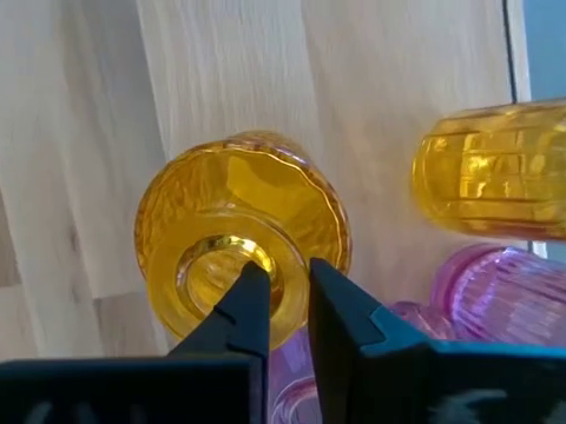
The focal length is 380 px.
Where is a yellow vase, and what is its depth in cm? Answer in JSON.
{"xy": [239, 205], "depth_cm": 11.3}
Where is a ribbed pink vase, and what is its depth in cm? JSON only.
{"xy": [515, 298], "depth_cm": 17.9}
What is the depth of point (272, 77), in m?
0.21
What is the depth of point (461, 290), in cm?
20.4
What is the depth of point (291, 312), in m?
0.11
